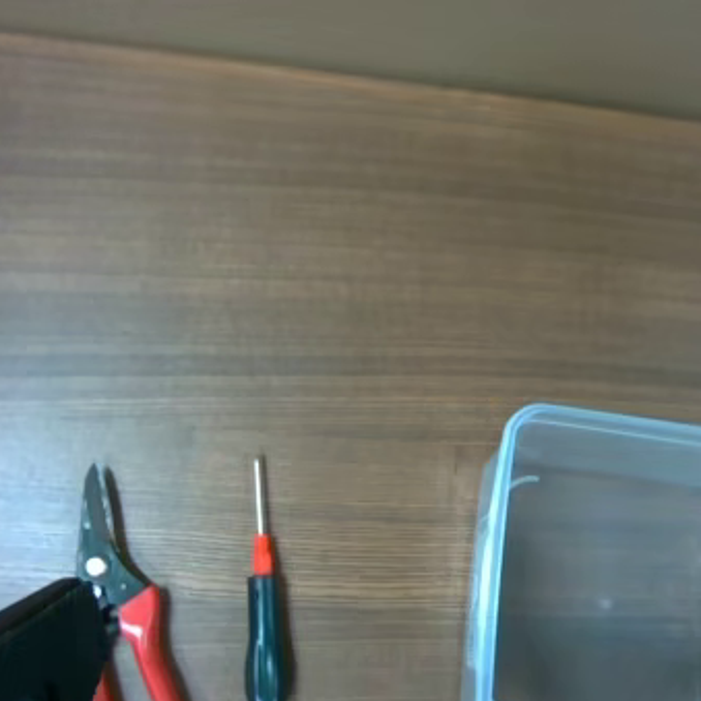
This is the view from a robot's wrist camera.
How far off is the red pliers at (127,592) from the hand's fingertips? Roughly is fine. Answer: roughly 33 centimetres
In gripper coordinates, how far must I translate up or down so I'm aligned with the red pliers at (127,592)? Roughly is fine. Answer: down by 20 centimetres
